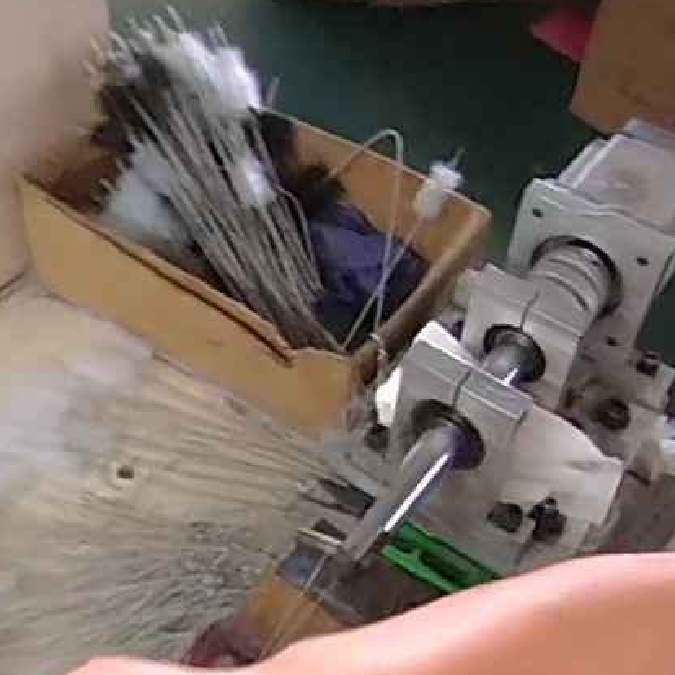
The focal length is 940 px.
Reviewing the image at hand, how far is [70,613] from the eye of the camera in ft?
1.684

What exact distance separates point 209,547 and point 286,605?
8.7cm

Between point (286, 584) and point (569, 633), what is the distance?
0.198 meters

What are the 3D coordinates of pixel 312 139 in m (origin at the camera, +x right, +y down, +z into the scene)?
(-0.019, -0.149, 0.703)

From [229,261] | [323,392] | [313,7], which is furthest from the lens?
[313,7]

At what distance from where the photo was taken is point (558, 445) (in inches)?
19.58

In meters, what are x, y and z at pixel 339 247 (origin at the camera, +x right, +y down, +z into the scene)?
(0.002, -0.066, 0.687)

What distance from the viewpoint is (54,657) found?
0.486 metres

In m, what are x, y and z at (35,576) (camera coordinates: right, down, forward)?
(-0.167, 0.131, 0.528)

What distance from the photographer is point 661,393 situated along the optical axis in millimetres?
557

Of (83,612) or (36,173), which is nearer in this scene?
(83,612)

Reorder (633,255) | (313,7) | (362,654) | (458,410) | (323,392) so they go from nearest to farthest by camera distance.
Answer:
(362,654), (458,410), (633,255), (323,392), (313,7)

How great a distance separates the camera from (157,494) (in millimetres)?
587

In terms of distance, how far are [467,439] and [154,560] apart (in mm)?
210

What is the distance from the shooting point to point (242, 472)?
0.600 meters

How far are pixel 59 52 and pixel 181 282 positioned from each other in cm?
18.9

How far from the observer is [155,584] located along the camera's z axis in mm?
534

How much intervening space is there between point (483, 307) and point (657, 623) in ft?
0.614

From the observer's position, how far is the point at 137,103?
652mm

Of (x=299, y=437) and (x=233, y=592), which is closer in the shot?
(x=233, y=592)

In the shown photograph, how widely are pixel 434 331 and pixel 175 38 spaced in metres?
0.326

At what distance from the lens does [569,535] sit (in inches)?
19.41

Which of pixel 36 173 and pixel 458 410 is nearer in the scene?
pixel 458 410
